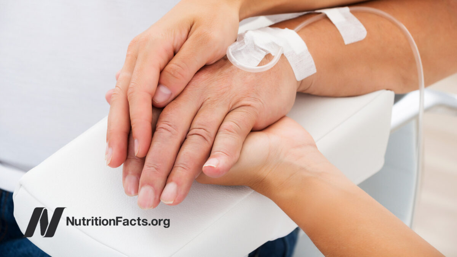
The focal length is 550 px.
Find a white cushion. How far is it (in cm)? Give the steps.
Location: (205, 203)
Opposite edges: (21, 227), (386, 145)
Span in pixels = √((386 − 21)² + (227 − 145)²) = 374 px
Real span ≈ 34.0 cm
Distance = focal length × real span ÷ span in pixels = 550 × 34.0 ÷ 374 = 50.0 cm
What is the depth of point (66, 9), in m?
0.725
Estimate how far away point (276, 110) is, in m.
0.531
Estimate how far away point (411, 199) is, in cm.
73.4
